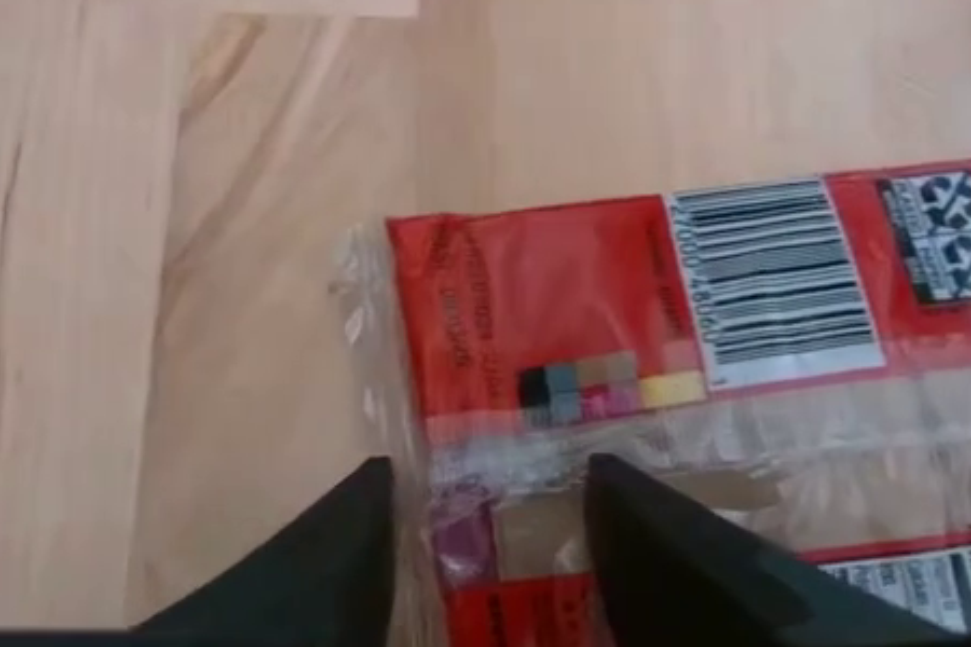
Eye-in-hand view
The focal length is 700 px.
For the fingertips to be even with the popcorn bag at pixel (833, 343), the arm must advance 0.2 in.
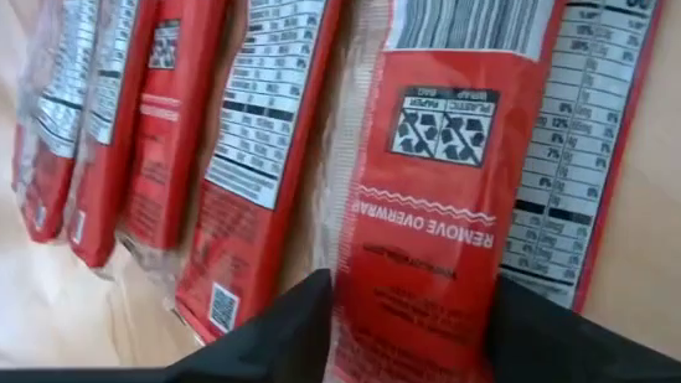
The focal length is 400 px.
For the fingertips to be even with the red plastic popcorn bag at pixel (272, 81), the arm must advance 1.2 in.
